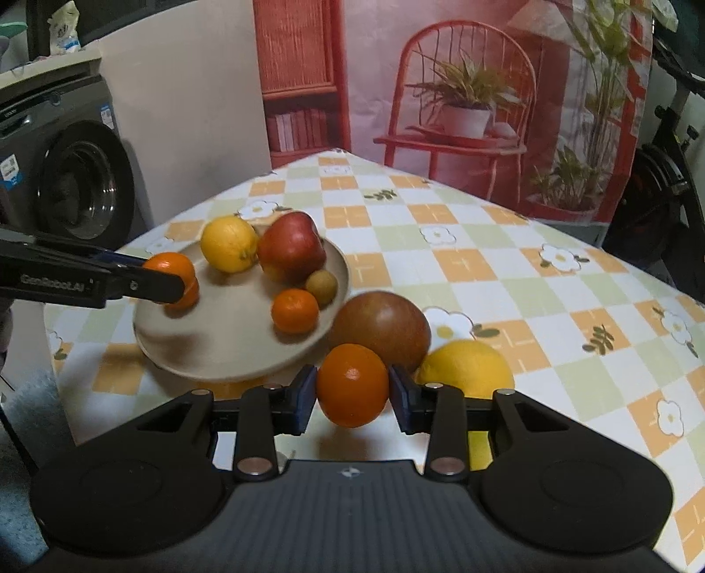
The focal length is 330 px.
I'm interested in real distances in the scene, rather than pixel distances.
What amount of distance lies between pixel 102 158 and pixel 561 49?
146.4 cm

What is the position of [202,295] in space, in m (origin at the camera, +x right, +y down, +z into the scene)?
(-0.139, 0.005, 0.285)

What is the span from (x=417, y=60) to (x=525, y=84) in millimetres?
315

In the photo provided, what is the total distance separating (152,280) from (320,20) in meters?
0.72

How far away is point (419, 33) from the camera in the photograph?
1.950 ft

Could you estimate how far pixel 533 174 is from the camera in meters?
0.86

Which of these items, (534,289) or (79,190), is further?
(79,190)

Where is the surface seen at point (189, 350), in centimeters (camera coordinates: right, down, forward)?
(-12.9, 4.8, 23.8)

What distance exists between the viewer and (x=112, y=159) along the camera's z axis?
846mm

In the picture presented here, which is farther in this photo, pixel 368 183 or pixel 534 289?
pixel 368 183

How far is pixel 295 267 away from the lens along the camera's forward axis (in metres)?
0.26

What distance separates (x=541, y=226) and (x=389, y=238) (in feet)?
0.72

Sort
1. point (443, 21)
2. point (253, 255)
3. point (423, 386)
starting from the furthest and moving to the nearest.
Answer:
point (443, 21), point (253, 255), point (423, 386)

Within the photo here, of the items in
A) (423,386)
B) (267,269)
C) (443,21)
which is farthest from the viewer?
(443,21)

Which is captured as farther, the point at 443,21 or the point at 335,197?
the point at 443,21

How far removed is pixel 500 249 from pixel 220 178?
3.545 ft

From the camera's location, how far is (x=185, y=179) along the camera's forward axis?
43.35 inches

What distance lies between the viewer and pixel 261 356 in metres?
0.23

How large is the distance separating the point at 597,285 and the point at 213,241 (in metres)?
0.40

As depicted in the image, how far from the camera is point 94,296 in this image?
4.87 inches

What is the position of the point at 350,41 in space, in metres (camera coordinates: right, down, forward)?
(0.000, -0.579, 0.604)

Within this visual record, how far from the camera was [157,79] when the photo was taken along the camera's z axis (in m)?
0.82

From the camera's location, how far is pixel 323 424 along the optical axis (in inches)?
7.81
